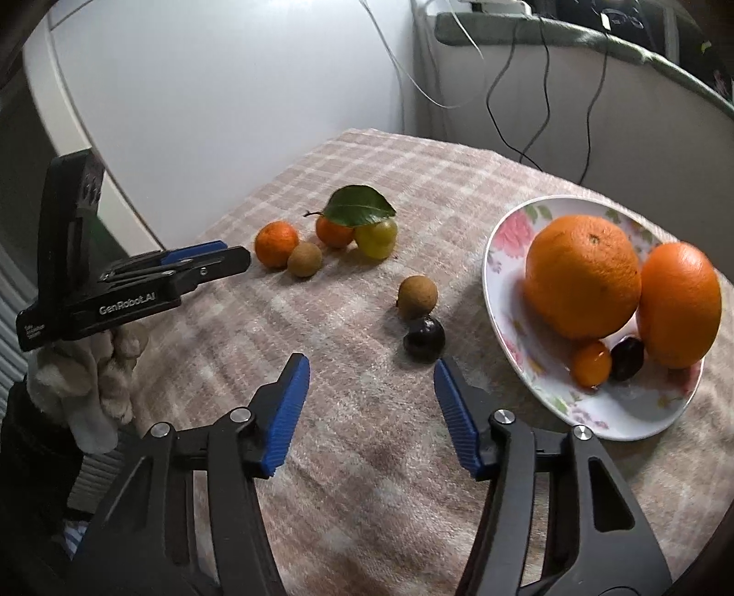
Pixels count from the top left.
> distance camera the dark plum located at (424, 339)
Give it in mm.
Around 150 mm.
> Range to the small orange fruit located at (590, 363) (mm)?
Around 108 mm.
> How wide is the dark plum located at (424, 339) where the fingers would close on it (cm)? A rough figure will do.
Around 2 cm.
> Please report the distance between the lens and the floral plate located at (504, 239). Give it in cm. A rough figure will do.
Around 16 cm.
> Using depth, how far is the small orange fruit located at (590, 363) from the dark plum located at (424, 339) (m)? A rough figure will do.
Around 0.09 m.
